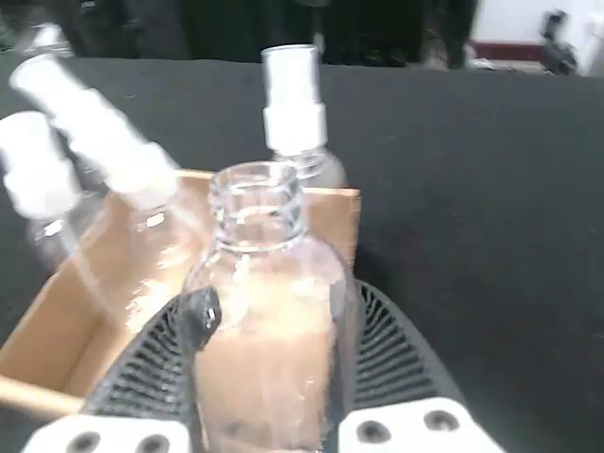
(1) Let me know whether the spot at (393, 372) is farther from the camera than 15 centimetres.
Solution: No
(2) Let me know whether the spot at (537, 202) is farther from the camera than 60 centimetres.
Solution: No
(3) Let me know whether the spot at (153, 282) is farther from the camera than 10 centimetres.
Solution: Yes
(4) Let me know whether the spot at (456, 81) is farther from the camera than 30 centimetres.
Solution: Yes
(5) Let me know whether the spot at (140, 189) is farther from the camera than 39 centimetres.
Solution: No
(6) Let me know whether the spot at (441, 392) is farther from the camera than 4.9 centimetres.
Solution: Yes
